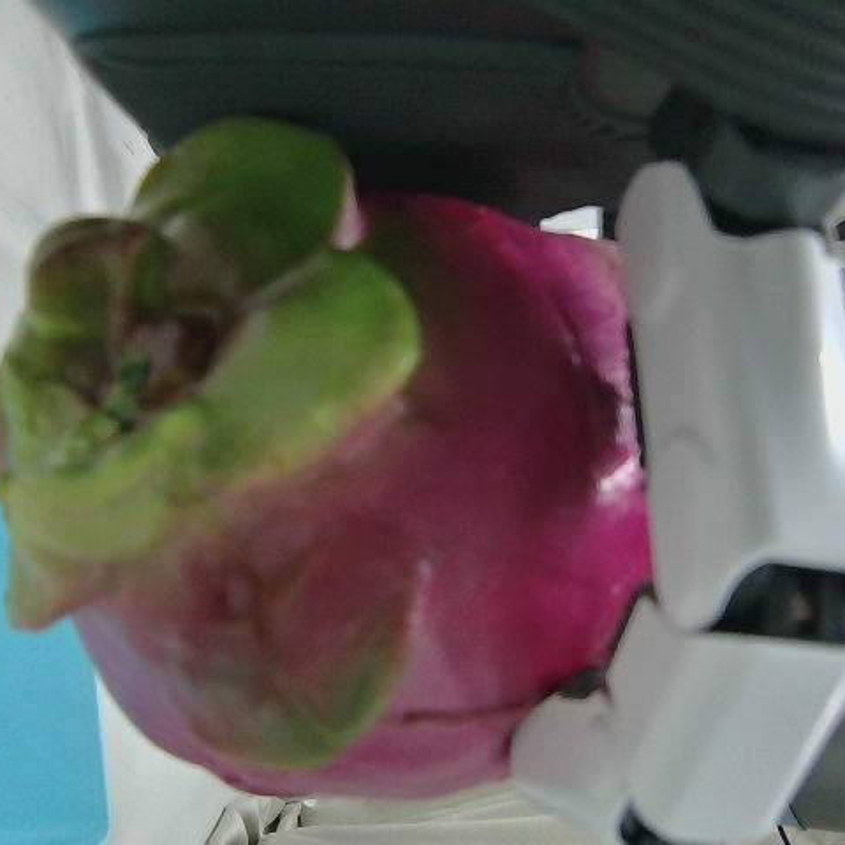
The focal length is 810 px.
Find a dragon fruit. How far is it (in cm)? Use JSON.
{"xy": [315, 440], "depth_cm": 8.2}
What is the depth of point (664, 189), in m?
0.081
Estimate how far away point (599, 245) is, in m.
0.108
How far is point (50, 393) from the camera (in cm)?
8.6
